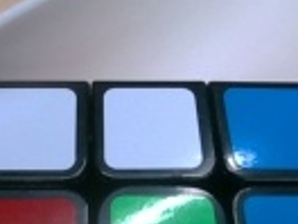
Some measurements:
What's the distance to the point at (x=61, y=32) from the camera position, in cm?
10.1 centimetres, roughly.
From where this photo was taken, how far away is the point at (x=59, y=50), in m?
I'd estimate 0.091 metres.
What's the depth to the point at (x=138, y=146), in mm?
Roughly 85 millimetres.
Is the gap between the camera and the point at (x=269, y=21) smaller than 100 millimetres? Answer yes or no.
no
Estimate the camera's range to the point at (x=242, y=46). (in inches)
Depth: 7.1 inches.
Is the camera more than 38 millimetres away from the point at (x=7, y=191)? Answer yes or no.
yes
